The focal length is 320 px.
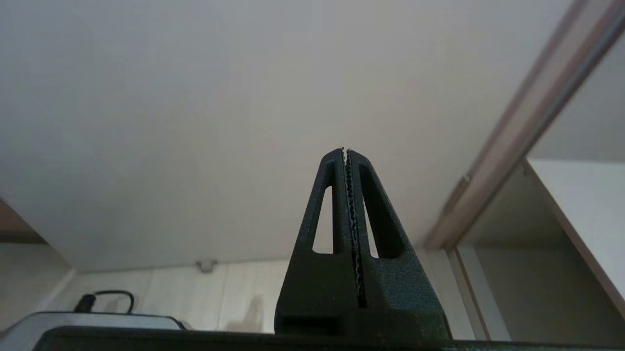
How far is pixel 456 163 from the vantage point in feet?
2.159

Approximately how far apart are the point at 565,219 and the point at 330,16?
53.2 centimetres

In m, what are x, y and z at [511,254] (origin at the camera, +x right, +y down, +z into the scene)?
(0.573, 0.221, 0.902)

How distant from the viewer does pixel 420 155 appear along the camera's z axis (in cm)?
62.6

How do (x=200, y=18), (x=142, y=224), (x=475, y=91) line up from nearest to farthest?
(x=200, y=18), (x=475, y=91), (x=142, y=224)

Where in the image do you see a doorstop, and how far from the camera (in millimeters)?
[206,265], 866 millimeters

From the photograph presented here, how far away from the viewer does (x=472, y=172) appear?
0.692m

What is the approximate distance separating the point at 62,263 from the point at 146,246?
305 mm

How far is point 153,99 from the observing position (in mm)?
472

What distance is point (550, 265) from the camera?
0.885m

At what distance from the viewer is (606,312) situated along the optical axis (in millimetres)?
819

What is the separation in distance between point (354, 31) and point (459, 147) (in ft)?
1.105

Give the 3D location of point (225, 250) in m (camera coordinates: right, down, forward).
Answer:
(-0.232, 0.192, 0.832)

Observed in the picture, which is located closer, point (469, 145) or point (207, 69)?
point (207, 69)

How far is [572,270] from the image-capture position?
0.878 meters

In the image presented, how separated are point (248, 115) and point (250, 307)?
533 millimetres

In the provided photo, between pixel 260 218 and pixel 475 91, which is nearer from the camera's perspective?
pixel 475 91

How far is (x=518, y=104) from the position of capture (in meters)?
0.551
